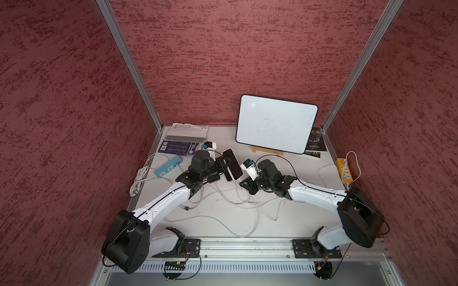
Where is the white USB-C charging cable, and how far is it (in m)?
(256, 227), 0.799 m
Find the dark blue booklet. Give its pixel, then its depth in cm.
(184, 148), 106.9 cm
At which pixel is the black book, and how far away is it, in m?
(315, 145), 1.091 m
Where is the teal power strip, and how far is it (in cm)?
(159, 172), 95.1 cm
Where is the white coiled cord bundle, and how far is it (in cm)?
(133, 191), 91.6 cm
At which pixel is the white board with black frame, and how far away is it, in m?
(287, 126), 0.969 m
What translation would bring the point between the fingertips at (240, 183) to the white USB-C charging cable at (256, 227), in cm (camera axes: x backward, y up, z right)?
4.1, -19.0, 7.5
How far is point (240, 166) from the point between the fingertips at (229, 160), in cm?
6.3
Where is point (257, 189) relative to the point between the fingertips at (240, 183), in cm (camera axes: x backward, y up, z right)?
7.3, -0.9, 7.3
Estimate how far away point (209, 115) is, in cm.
120.6
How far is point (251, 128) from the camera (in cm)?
102.8
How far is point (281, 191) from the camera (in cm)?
63.1
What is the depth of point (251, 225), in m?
0.813
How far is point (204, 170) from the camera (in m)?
0.651
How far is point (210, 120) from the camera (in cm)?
124.2
